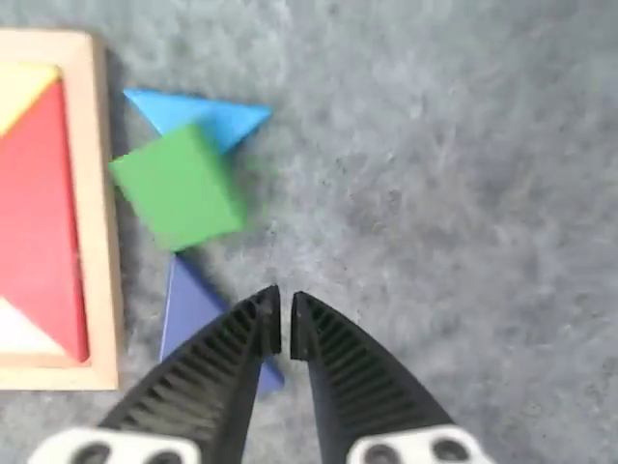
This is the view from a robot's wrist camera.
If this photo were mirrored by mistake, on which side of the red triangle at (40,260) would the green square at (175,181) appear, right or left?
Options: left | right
left
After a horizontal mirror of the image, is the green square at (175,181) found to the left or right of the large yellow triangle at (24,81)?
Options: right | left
left
